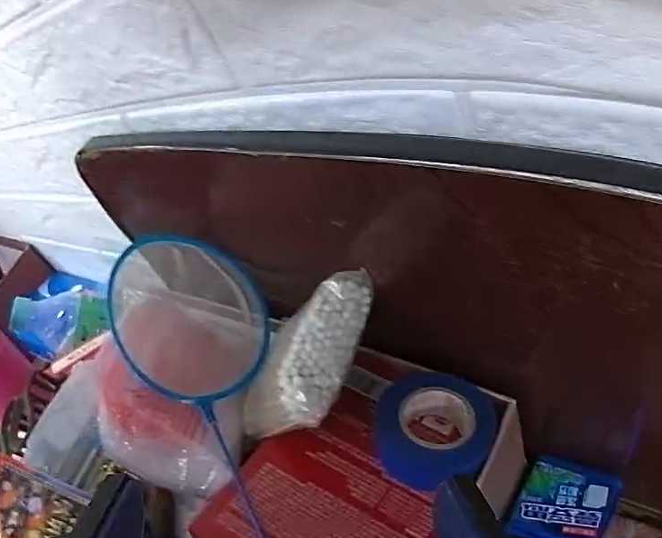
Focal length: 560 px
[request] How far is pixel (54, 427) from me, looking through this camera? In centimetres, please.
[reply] 27.8 centimetres.
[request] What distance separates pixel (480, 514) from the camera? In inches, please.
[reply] 3.7 inches.
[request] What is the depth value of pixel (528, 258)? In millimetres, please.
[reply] 186 millimetres.
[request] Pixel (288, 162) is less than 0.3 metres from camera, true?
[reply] Yep.
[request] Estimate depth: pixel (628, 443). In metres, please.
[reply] 0.227 metres.
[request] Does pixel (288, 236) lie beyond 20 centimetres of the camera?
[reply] Yep.
